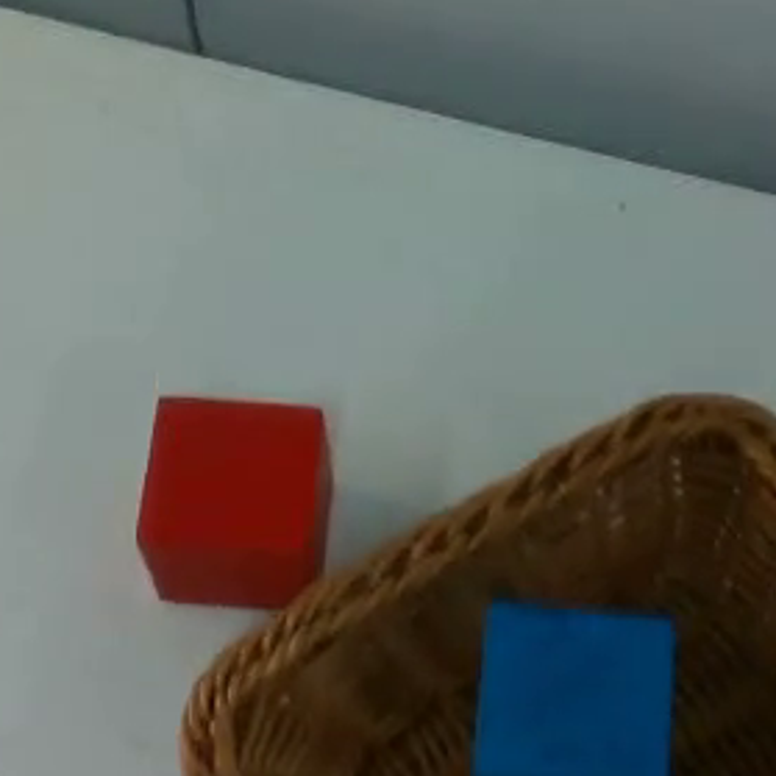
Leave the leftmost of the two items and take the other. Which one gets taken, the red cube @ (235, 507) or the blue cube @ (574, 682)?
The blue cube
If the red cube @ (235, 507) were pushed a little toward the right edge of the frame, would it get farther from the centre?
No
